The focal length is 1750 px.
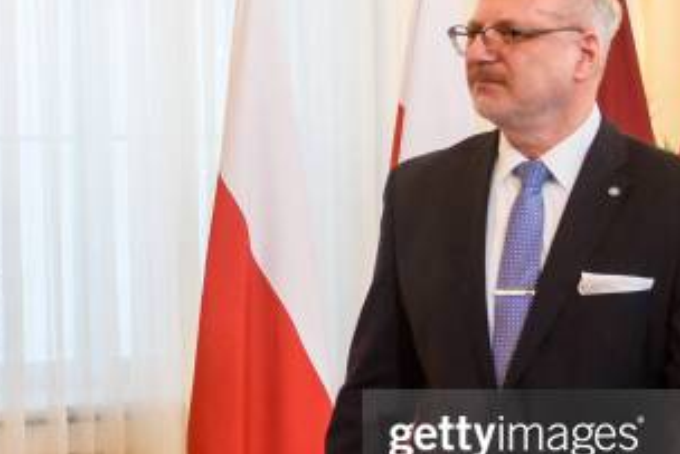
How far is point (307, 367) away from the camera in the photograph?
5013 millimetres

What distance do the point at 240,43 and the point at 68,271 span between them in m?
2.01

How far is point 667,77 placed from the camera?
8.64 metres

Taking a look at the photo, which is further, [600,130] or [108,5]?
[108,5]

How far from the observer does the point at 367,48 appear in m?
7.35

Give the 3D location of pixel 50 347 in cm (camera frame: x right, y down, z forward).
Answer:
(-112, 47, 671)

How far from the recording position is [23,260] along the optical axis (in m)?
6.71

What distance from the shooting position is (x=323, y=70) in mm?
7266

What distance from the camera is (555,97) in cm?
252

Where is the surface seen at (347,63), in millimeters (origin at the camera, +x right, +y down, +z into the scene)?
(31, -676, 7309)

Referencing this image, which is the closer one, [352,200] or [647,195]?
[647,195]

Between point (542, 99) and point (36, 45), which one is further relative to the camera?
point (36, 45)

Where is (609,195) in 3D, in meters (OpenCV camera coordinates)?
(0.38, -0.04, 2.50)

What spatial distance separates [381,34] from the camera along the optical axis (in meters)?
7.33

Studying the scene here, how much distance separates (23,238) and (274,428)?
2.08 metres

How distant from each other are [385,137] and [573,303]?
193 inches

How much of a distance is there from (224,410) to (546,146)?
102 inches

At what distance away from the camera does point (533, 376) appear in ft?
7.96

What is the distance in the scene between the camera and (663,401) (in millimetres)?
2386

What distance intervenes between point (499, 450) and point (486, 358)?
0.13 m

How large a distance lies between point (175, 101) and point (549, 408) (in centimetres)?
467
